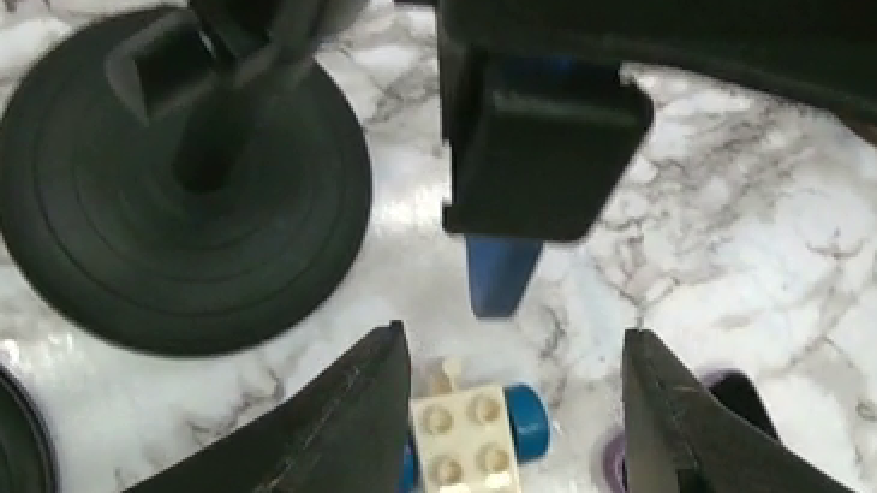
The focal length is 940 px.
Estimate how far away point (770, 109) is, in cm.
41.3
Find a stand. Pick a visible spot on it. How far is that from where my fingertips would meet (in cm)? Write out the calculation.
Where the fingertips would meet: at (513, 354), depth ≈ 14.9 cm
Stand: at (181, 169), depth ≈ 27.6 cm
Forward = object depth − fingertip depth = 27.6 − 14.9 = 12.7 cm
Right of the fingertips ≈ -10.3 cm
Down from the fingertips ≈ -3.8 cm
Total distance = √(forward² + right² + down²) = √(12.7² + (-10.3)² + (-3.8)²) = 16.8 cm
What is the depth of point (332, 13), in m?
0.153
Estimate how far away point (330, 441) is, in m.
0.097
